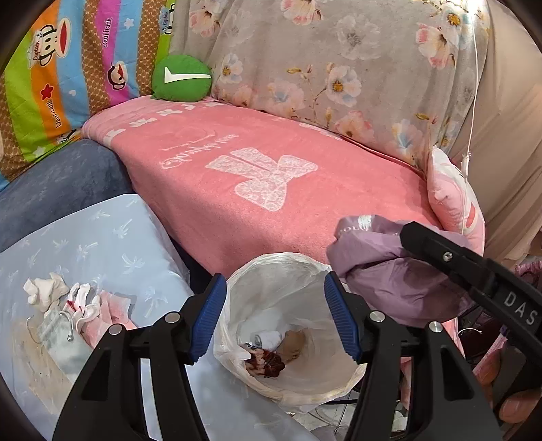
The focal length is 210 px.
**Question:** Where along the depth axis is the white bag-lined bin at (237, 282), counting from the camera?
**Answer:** Roughly 316mm from the viewpoint.

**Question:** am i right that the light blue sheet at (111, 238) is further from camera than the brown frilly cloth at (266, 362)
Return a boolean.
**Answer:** False

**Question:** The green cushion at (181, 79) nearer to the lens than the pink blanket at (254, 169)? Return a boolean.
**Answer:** False

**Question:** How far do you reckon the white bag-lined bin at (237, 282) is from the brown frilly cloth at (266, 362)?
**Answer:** About 228mm apart.

